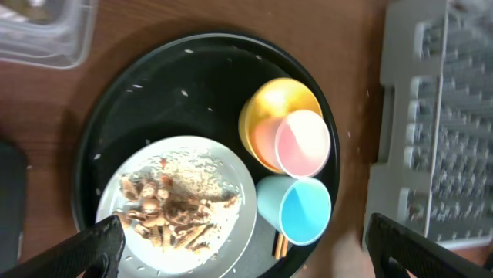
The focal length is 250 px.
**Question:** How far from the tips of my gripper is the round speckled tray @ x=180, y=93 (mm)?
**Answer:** About 242 mm.

